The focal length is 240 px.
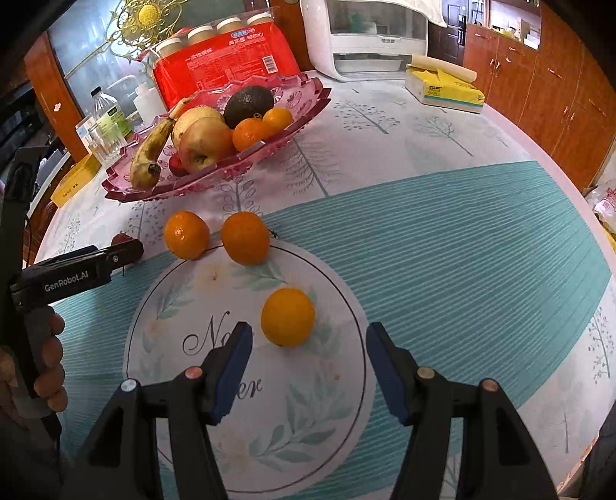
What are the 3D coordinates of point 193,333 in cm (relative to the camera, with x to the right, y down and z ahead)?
(-8.6, 5.1, 15.6)

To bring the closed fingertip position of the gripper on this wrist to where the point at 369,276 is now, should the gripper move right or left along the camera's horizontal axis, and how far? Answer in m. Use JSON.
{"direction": "right", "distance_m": 0.042}

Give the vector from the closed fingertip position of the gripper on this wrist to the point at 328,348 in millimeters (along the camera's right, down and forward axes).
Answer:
(11, 16, 13)

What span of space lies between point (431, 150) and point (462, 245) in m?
0.140

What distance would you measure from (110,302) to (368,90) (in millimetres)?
513

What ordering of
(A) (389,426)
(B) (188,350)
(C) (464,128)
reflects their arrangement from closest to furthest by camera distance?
(A) (389,426)
(B) (188,350)
(C) (464,128)

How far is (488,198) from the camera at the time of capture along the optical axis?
0.189 m

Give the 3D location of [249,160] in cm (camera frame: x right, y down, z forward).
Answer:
(-4.4, -7.8, 16.0)

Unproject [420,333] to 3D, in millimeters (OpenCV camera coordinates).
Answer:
(74, 45, 139)

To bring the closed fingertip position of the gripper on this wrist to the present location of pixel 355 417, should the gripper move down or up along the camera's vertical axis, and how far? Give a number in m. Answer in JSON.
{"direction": "down", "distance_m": 0.056}

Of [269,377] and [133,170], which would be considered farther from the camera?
[133,170]

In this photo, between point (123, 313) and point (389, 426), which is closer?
point (389, 426)

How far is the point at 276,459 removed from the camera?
0.108 m

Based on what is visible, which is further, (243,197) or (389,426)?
(243,197)

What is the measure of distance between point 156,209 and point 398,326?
0.922 ft

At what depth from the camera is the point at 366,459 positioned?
0.337 ft

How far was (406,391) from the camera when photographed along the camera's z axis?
0.202 feet

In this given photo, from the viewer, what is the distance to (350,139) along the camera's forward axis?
0.253 metres

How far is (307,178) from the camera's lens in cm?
22.3

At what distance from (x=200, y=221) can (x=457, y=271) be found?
20.6 cm

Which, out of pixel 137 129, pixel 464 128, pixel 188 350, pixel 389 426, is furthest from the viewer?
pixel 137 129

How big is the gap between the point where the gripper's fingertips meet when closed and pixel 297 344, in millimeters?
13

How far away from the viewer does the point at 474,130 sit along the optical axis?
260mm

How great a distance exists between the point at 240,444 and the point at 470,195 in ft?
0.953

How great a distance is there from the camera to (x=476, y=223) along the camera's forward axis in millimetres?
175

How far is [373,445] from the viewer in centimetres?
10.7

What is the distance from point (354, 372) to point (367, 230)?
0.108 meters
